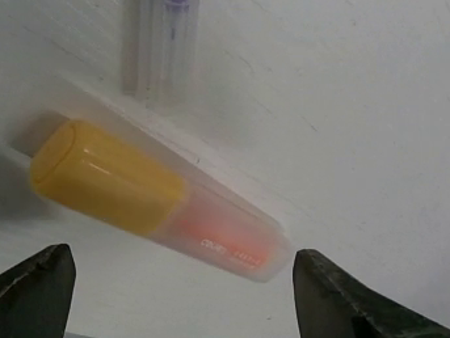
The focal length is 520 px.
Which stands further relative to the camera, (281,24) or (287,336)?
(287,336)

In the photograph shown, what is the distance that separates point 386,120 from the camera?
202 mm

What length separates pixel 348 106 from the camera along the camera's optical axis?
186 mm

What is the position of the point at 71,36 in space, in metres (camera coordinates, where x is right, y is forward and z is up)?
(-0.037, 0.124, 0.032)

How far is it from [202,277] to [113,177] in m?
0.09

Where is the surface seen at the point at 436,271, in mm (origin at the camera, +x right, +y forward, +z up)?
(129, 318, -63)

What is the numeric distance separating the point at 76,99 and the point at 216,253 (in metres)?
0.08

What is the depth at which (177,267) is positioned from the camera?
200mm

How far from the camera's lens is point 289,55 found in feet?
0.52

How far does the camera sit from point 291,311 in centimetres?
26.6

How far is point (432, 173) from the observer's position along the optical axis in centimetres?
24.2

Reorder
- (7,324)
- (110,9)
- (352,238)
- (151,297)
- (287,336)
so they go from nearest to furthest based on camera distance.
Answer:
(7,324)
(110,9)
(151,297)
(352,238)
(287,336)

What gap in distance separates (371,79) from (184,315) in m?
0.12

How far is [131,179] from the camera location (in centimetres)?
14.0

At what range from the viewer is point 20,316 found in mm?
103

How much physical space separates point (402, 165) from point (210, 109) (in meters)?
0.11

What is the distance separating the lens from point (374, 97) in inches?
7.47

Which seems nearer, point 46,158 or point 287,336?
point 46,158

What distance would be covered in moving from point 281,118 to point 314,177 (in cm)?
3.8

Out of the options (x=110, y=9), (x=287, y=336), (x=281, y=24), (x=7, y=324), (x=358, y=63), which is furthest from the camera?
(x=287, y=336)

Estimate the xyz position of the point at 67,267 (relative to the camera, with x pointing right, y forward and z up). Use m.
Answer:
(-0.044, 0.141, -0.028)

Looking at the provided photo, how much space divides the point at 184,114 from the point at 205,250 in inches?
2.12

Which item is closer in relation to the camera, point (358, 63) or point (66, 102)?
point (66, 102)
